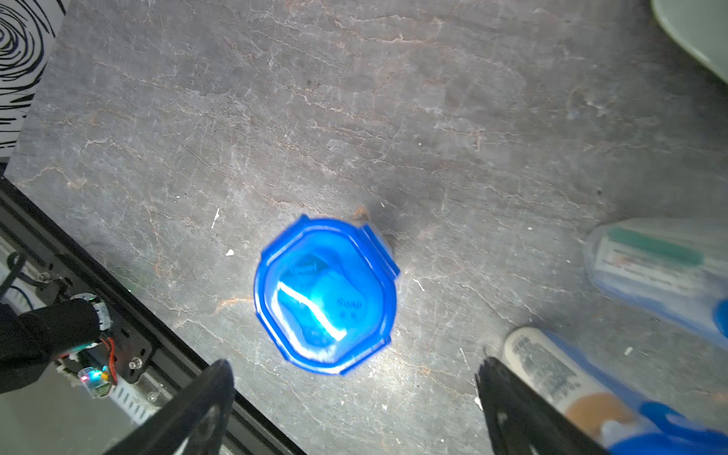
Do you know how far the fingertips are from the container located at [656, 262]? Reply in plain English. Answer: 0.224 m away.
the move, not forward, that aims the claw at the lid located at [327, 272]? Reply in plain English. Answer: You'd go 0.018 m left and 0.001 m up.
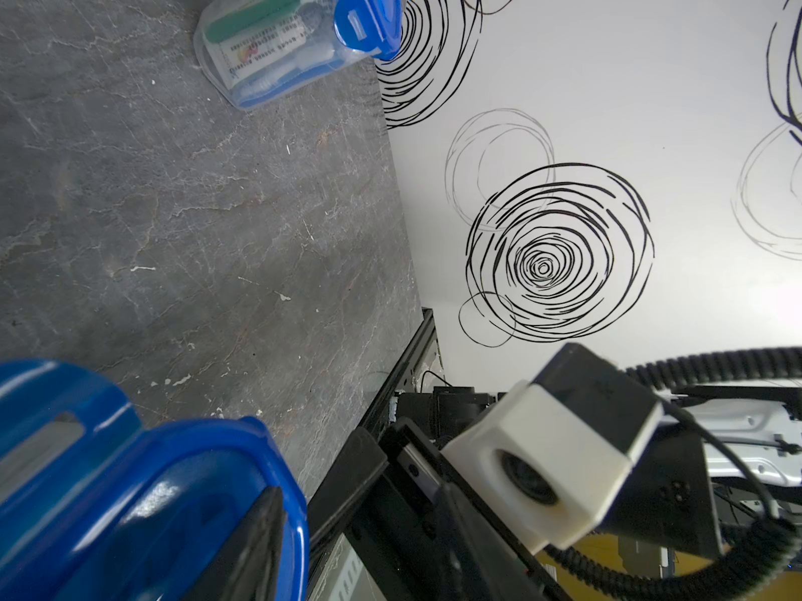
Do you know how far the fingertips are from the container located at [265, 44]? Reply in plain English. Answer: 0.278 m away.
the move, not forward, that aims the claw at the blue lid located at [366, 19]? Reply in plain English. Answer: You'd go 0.006 m right and 0.143 m up.
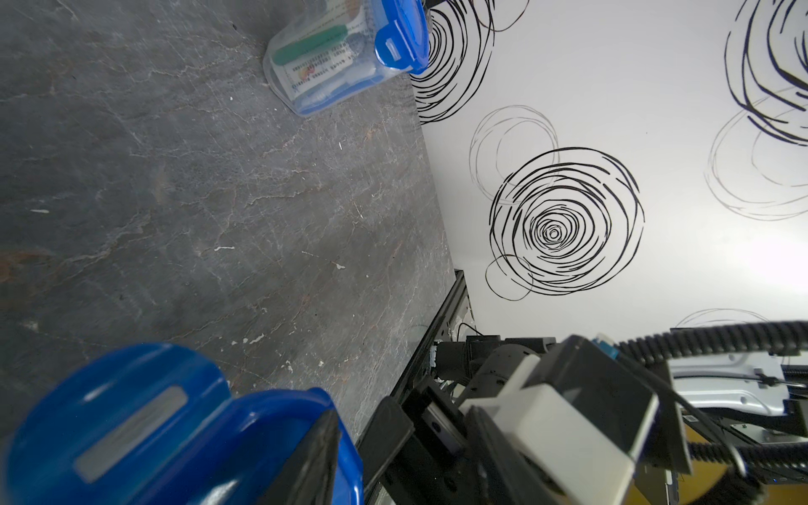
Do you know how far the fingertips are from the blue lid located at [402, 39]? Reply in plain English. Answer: 0.245 m away.
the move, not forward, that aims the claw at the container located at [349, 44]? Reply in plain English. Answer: You'd go 0.044 m left and 0.130 m up.
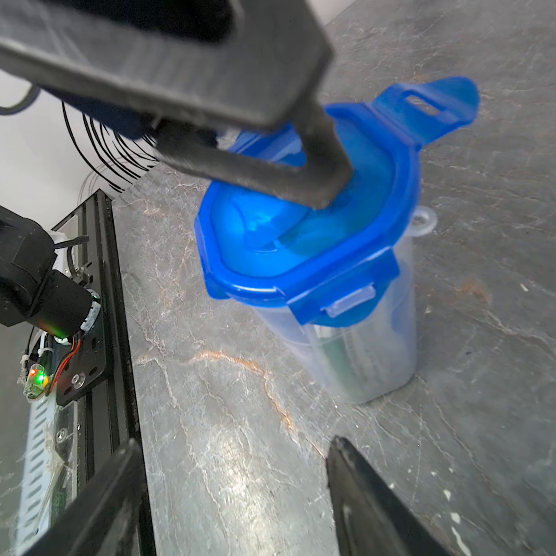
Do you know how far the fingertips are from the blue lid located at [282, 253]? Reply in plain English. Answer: 0.063 m away.
